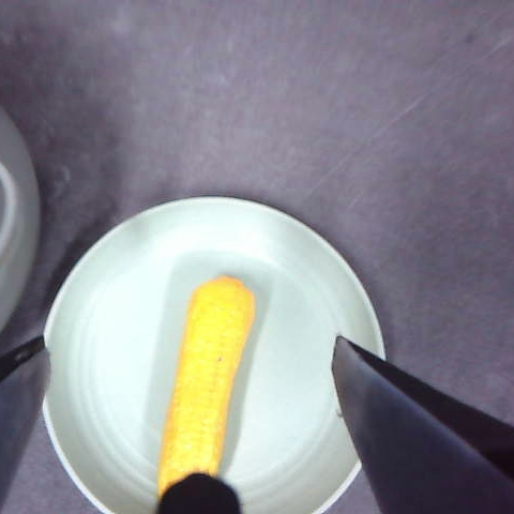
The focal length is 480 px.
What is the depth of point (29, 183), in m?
0.289
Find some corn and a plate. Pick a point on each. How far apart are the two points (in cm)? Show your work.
Corn: pixel (205, 397), depth ≈ 26.3 cm
Plate: pixel (109, 322), depth ≈ 31.4 cm
Gap across the image ≈ 6.9 cm
Depth gap = 31.4 − 26.3 = 5.1 cm
Total distance = √(gap across the image² + depth gap²) = √(6.9² + 5.1²) = 8.6 cm
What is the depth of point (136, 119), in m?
0.359
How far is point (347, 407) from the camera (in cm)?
12.1
